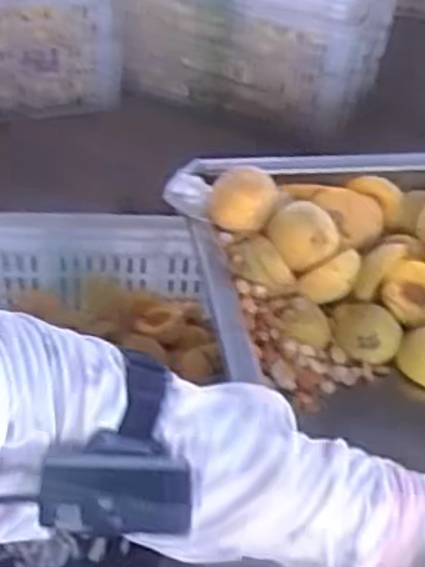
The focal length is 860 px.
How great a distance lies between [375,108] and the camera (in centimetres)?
226.4

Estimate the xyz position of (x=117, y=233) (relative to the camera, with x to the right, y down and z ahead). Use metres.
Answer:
(-0.118, -0.062, 1.064)

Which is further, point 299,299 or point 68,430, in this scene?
point 299,299

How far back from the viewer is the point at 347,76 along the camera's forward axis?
5.284ft

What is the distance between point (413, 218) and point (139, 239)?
376mm

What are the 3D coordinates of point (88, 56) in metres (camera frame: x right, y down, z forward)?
(-0.244, -0.443, 1.680)

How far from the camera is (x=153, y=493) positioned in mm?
387

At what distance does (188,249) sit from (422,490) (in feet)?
2.182

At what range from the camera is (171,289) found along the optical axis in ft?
3.657

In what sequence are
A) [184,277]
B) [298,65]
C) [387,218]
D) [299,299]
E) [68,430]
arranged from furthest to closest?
[298,65] → [184,277] → [387,218] → [299,299] → [68,430]

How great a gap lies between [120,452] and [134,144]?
52.25 inches

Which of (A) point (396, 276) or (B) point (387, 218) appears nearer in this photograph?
(A) point (396, 276)

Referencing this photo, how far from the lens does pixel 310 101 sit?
1.684 meters

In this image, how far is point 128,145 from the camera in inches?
66.13

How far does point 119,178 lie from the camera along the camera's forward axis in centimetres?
167.9

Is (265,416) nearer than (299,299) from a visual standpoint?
Yes

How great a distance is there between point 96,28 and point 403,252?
3.462 feet

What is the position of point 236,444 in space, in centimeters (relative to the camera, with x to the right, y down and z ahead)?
(1.2, 8.1, 42.6)

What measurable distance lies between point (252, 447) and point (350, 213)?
408 millimetres

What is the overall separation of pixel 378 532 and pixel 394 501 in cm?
1.7

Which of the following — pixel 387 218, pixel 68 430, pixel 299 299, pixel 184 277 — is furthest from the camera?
pixel 184 277

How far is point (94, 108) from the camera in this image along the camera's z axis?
68.69 inches

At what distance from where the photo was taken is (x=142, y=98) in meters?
1.879
